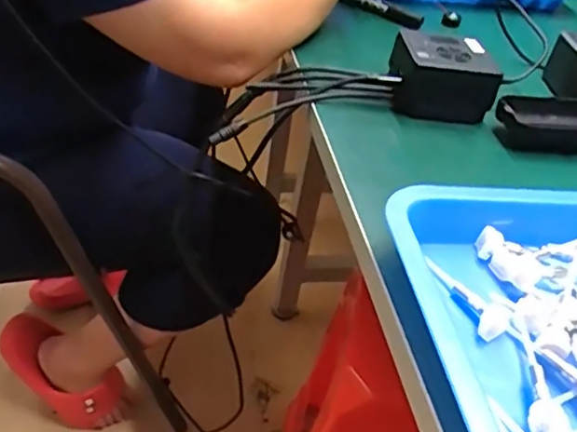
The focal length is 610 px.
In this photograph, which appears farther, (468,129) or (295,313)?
(295,313)

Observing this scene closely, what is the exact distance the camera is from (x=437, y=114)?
20.48 inches

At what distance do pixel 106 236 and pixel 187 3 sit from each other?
380mm

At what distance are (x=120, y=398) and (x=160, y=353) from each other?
0.393 feet

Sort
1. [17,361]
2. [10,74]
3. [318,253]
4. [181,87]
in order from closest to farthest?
[10,74] < [181,87] < [17,361] < [318,253]

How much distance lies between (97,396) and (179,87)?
1.750 ft

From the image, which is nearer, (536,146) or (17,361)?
(536,146)

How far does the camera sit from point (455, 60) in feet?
1.652

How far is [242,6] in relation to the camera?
56.7 centimetres

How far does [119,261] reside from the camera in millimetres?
863

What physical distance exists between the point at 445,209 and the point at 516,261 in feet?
0.169

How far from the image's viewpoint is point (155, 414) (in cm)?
108.5

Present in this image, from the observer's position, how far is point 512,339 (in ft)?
1.085

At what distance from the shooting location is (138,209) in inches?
29.89

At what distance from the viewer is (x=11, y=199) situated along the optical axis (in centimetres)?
89.0

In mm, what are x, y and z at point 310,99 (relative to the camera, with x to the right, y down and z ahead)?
(19, -98, 512)

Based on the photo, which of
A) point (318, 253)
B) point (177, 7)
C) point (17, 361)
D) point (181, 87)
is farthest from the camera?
point (318, 253)

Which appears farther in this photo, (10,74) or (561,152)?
(10,74)

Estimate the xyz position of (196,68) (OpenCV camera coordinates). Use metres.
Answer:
(-0.106, -0.170, 0.705)

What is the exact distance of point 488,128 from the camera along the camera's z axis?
0.527 m

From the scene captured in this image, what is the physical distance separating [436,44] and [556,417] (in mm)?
345

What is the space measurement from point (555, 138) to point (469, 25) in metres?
0.281

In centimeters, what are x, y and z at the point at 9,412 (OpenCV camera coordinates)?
(-49.9, 35.3, 109.4)
